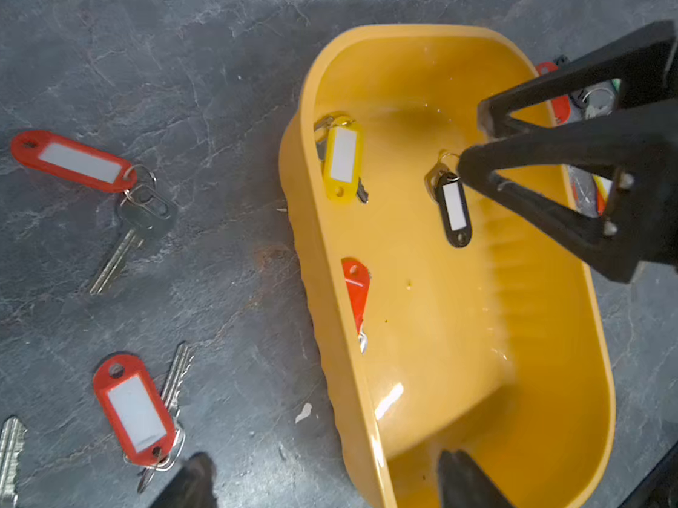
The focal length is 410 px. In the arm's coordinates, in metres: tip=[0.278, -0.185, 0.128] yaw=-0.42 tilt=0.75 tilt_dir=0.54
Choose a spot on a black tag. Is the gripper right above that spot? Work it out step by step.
Black tag: pixel (454, 207)
Spot straight below the gripper: (213, 375)
Offset right in the picture ≈ 0.157 m
Offset up in the picture ≈ 0.091 m
Picture right, in the arm's axes = (cos(yaw), sin(yaw)) = (cos(-0.42), sin(-0.42)) = (0.913, -0.408)
Picture up, in the arm's axes = (-sin(yaw), cos(yaw)) = (0.408, 0.913)
Move = offset right × picture right + offset up × picture up = 0.157 × (0.913, -0.408) + 0.091 × (0.408, 0.913) = (0.180, 0.019) m
New position = tip + move = (0.278, -0.185) + (0.180, 0.019) = (0.458, -0.166) m
Distance to move = √(0.180² + 0.019²) = 0.181 m
Lined up (within 0.02 m)? 0.181 ≥ 0.02, so no
